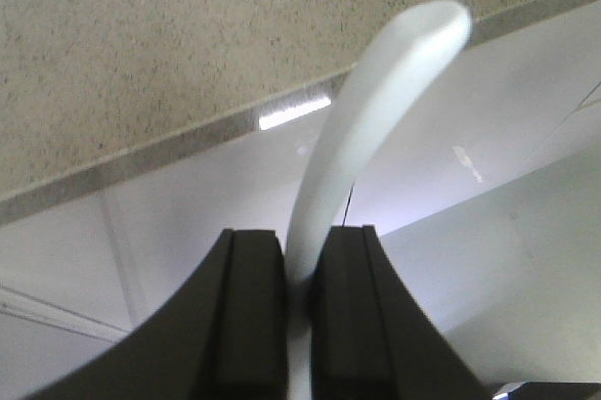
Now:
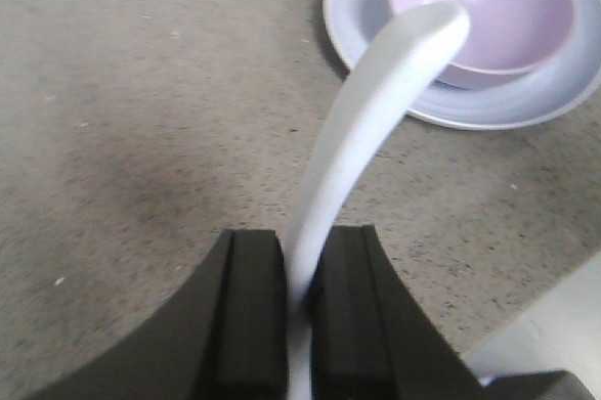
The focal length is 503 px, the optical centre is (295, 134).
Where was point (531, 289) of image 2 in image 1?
hidden
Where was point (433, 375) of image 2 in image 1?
on the gripper
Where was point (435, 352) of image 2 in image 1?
on the gripper
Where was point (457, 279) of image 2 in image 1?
[391, 10]
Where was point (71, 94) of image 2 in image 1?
out of view
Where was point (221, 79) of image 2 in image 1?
out of view
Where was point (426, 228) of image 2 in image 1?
out of view
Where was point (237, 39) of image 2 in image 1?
out of view
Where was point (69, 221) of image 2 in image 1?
out of view
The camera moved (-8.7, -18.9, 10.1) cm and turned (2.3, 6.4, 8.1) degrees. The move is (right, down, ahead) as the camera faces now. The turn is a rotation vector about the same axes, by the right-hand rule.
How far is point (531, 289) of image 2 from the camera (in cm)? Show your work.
Match in image 1: hidden, so can't triangulate
Depth ≈ 32.9 cm
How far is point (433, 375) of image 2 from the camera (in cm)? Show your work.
Match in image 1: it moves with the camera, so can't triangulate
Depth ≈ 6.9 cm
